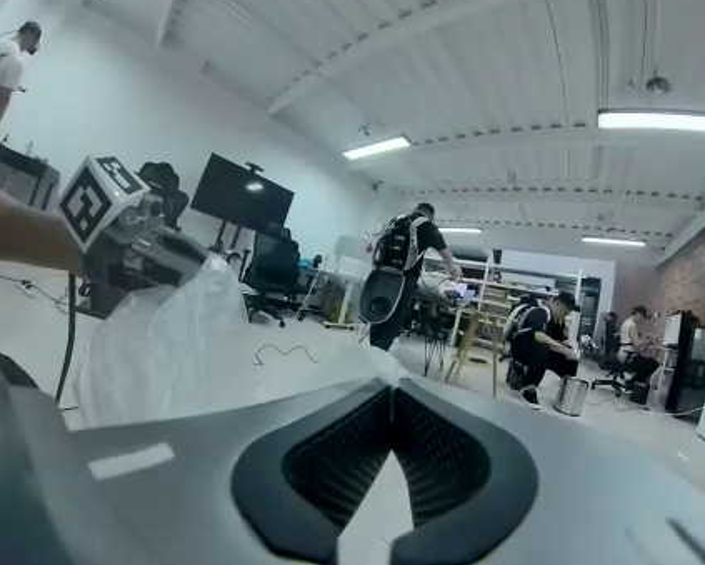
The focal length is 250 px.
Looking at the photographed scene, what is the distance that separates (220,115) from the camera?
113.12 inches

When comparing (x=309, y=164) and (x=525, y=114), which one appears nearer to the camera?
(x=525, y=114)

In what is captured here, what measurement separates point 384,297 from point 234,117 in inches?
127.40

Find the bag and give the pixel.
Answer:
[182, 335]

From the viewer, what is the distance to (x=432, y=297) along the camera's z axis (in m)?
2.134

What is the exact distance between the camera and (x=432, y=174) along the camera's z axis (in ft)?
13.168

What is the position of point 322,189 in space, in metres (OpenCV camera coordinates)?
(-0.552, -1.613, 4.225)

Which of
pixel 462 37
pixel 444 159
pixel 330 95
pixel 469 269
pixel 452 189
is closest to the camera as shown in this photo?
pixel 462 37

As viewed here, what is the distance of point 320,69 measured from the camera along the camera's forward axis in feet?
7.425

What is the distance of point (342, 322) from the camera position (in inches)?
143.45

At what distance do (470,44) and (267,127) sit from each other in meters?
2.976

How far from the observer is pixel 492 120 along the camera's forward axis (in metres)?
2.269

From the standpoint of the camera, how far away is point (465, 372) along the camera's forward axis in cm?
253.3

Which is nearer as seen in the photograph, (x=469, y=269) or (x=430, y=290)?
(x=430, y=290)

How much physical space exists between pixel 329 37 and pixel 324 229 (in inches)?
114.98

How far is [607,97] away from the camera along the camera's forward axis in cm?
120.9

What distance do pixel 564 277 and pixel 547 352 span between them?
3101mm

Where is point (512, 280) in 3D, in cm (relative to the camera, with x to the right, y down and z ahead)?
(343.9, 0.9, 474.0)
